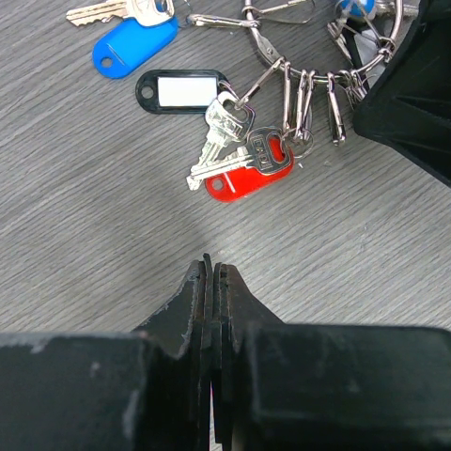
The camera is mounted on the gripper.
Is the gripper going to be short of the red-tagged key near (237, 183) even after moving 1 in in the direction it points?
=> yes
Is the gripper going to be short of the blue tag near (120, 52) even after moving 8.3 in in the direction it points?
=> no
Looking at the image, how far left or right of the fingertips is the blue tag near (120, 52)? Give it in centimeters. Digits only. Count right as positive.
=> -4.7
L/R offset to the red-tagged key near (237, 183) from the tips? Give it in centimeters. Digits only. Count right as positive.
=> +1.1
